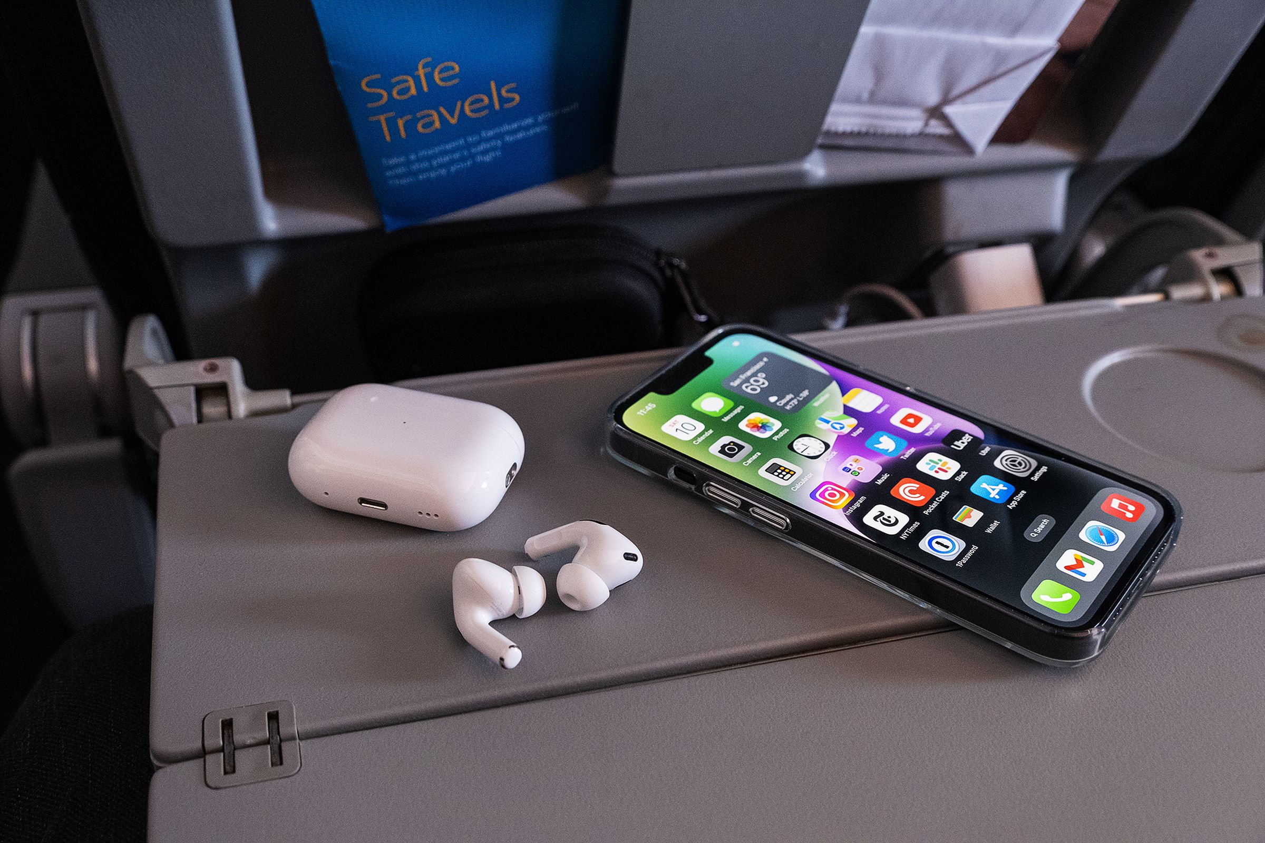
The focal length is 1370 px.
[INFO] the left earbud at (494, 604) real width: 0.02 m
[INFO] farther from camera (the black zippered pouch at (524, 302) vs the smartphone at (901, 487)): The black zippered pouch
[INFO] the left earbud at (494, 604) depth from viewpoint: 0.32 m
